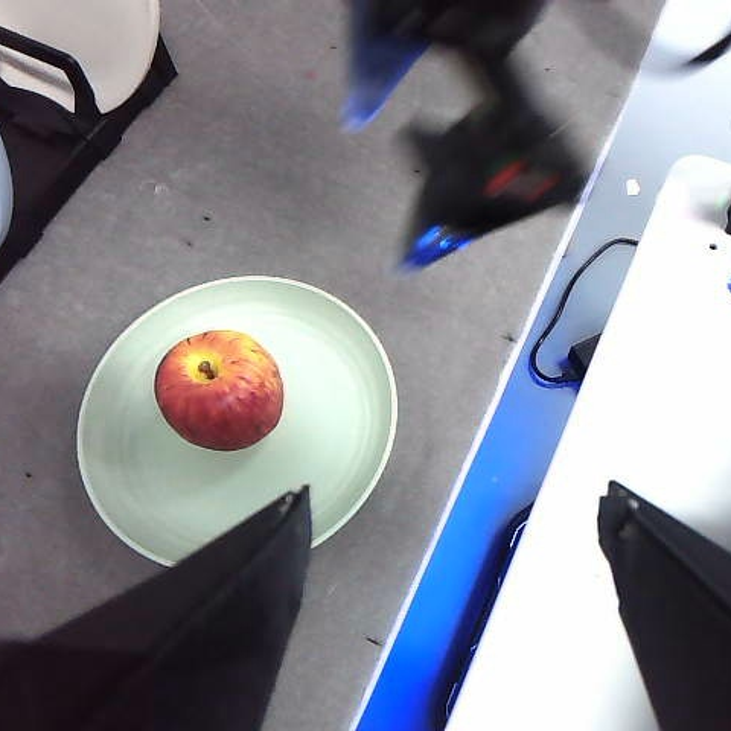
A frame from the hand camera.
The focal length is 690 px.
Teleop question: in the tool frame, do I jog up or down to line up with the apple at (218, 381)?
down
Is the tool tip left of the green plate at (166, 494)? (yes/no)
no
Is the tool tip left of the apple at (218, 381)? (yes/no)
no
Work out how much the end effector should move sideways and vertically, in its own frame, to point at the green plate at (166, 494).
left 0.184 metres; down 0.159 metres
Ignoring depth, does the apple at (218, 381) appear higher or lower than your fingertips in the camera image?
higher
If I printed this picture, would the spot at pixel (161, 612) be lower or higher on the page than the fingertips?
lower
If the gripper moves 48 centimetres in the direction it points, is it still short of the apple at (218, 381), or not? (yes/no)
no
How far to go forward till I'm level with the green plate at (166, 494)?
0.270 metres
